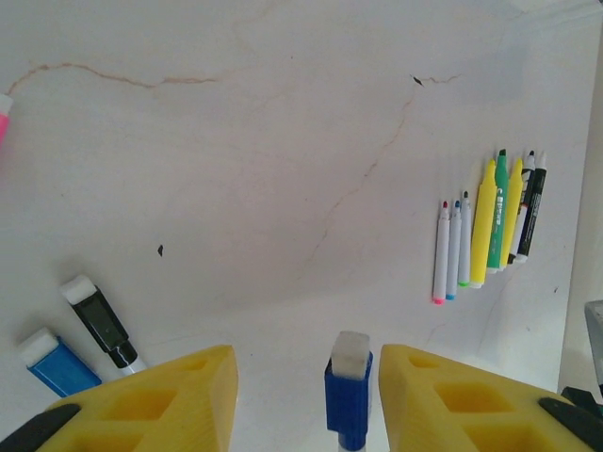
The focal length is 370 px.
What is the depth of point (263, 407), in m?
0.210
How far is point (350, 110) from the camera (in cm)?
23.4
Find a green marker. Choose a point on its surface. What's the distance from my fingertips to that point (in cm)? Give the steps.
Where the fingertips would meet: pixel (308, 363), depth ≈ 9.4 cm
Green marker: pixel (501, 178), depth ≈ 36.1 cm
Ahead = object depth − fingertip depth = 36.1 − 9.4 = 26.7 cm
Right of the fingertips ≈ 19.5 cm
Down from the fingertips ≈ -8.1 cm
Distance = √(ahead² + right² + down²) = √(26.7² + 19.5² + (-8.1)²) = 34.0 cm
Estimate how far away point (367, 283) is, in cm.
26.0
